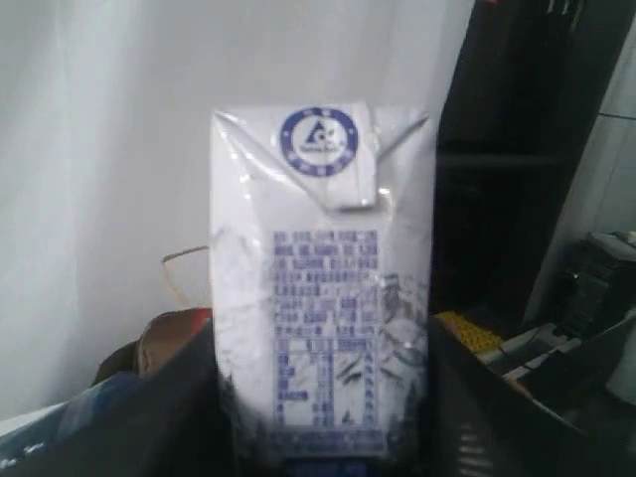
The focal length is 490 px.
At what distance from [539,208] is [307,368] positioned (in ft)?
7.571

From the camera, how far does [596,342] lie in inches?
84.00

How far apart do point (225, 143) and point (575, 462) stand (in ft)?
0.214

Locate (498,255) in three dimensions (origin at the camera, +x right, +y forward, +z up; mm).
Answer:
(845, 2289, -186)

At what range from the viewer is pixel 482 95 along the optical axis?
6.915 feet

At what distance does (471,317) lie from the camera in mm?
2097

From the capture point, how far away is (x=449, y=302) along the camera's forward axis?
2.172 meters

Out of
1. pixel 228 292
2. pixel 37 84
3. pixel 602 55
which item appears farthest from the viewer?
pixel 602 55

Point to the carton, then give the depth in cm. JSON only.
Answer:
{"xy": [323, 279], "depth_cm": 7.9}

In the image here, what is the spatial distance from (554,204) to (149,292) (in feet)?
6.343

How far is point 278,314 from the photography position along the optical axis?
3.11 inches

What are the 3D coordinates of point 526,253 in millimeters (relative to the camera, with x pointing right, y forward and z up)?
(935, 2199, -169)

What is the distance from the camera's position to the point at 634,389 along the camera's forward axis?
186.1 centimetres

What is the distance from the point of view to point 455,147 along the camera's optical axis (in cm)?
196.3

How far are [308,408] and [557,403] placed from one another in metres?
1.925

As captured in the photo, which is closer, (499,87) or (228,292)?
(228,292)

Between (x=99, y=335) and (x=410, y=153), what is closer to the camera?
(x=410, y=153)

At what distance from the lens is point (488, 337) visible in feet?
6.512
